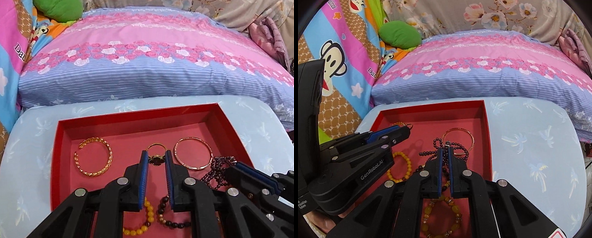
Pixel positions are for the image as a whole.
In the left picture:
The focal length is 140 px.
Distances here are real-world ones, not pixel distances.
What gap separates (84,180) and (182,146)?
150 millimetres

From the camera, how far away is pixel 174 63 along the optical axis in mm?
298

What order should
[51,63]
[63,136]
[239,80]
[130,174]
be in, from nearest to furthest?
[130,174] → [63,136] → [51,63] → [239,80]

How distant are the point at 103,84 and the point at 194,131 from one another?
202mm

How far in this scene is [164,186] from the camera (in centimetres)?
16.7

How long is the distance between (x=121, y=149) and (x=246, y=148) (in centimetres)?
21.7

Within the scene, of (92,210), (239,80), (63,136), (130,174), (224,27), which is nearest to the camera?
(92,210)

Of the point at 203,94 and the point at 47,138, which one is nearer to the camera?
the point at 47,138

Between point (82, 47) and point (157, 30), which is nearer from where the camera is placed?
point (82, 47)

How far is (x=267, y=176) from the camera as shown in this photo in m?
0.082

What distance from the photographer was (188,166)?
0.604 ft

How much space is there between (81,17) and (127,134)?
2.544ft

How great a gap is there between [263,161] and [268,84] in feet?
0.954

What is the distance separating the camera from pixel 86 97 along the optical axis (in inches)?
11.40

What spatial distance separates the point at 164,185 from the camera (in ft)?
0.554

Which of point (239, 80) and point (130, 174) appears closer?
point (130, 174)

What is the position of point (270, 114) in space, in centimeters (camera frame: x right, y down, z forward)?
(32.5, -1.1, 26.7)

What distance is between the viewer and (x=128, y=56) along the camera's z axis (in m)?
0.300

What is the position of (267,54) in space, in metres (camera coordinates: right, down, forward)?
(0.813, -0.442, 0.615)

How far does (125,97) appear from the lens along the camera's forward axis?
30.9 centimetres

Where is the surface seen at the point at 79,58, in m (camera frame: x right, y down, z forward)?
(-0.163, -0.143, 0.287)

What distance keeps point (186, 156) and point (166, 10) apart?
0.923 meters

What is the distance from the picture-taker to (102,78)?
27.0 centimetres
